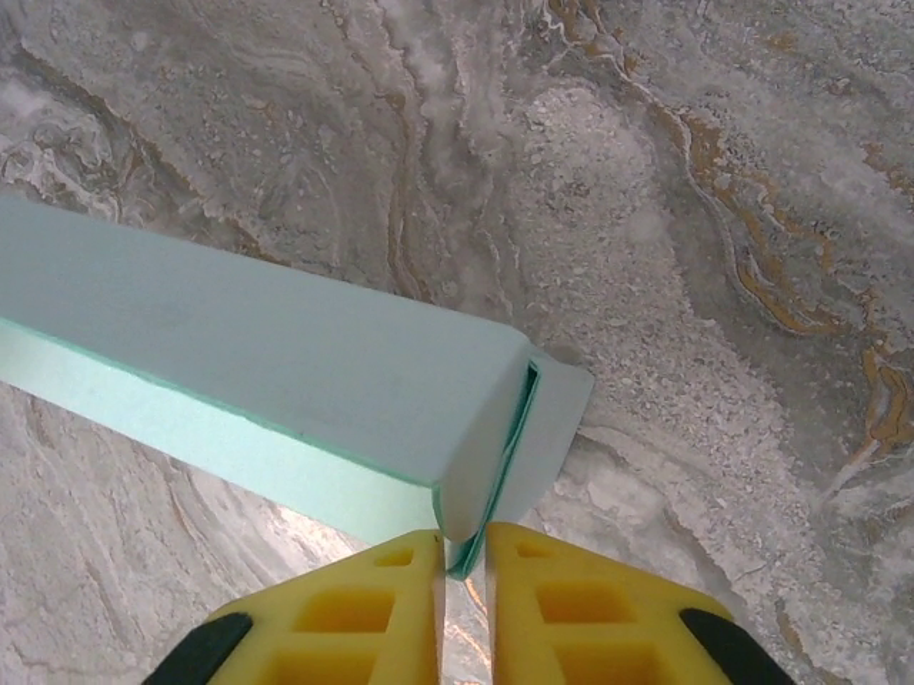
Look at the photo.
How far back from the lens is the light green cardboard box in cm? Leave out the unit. 9.3
